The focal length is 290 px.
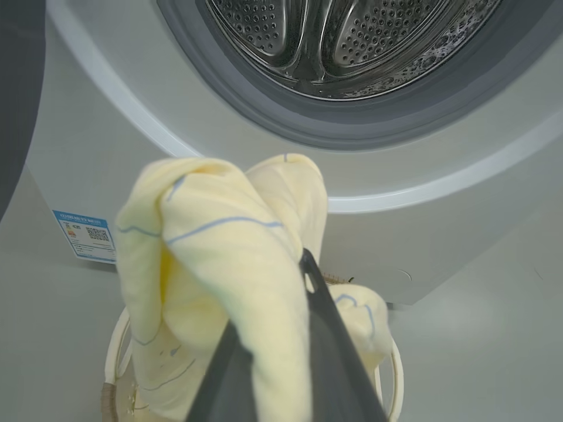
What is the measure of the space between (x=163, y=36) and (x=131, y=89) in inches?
2.31

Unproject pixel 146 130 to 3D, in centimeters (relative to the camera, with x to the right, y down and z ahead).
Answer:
(-12.8, -7.6, 26.9)

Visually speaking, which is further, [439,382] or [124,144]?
[439,382]

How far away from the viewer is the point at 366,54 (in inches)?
21.88

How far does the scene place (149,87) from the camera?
255 mm

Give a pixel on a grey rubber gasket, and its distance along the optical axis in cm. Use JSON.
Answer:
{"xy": [256, 111], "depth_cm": 27.1}

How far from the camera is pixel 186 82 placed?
0.253m

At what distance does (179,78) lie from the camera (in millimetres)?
251

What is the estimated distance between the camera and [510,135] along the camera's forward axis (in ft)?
0.897

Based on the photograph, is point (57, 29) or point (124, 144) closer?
point (57, 29)

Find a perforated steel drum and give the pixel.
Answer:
[351, 41]

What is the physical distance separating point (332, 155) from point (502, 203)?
21.6cm

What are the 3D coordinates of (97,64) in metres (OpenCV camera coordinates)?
(-0.152, -0.121, 0.228)

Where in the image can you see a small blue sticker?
(86,234)

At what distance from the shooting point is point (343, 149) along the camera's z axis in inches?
11.64

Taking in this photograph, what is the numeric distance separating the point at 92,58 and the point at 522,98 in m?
0.368

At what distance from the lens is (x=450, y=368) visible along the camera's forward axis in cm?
52.4

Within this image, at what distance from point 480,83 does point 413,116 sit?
0.059m

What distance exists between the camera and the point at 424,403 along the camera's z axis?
0.471 m
